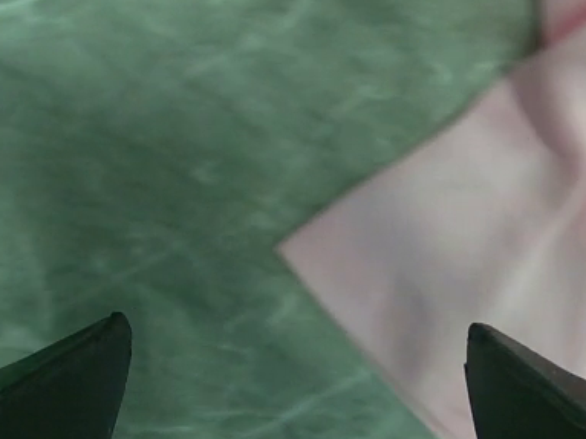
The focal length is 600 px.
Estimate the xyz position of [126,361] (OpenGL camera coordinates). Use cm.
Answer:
(-4.2, -3.6, -14.9)

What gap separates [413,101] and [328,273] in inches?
2.04

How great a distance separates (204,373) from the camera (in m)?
0.169

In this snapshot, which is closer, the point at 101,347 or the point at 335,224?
the point at 101,347

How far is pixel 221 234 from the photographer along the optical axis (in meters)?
0.157

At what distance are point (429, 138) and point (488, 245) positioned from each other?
0.134 ft

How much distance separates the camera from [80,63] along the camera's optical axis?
136 mm

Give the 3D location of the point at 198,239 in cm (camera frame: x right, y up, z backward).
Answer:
(-2.4, -0.5, -15.6)

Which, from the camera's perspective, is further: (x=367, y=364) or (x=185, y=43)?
(x=367, y=364)

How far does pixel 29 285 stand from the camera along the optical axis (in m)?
0.149

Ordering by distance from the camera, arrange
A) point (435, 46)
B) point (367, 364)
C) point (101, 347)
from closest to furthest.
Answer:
point (101, 347) < point (435, 46) < point (367, 364)

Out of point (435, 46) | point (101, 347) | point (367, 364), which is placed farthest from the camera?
point (367, 364)

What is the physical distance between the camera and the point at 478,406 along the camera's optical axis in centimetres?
13.3

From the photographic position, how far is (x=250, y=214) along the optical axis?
15.7 centimetres

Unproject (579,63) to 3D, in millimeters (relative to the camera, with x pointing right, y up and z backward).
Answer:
(80, 44, -166)

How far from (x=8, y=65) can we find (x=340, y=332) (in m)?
0.109

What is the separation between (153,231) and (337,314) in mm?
58

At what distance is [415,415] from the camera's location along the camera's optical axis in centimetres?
19.4

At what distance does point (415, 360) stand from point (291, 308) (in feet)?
0.155

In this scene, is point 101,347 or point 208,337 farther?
point 208,337

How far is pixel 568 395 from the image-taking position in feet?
0.302

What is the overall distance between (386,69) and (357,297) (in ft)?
0.210

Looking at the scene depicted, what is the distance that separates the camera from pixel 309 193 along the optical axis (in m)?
0.159
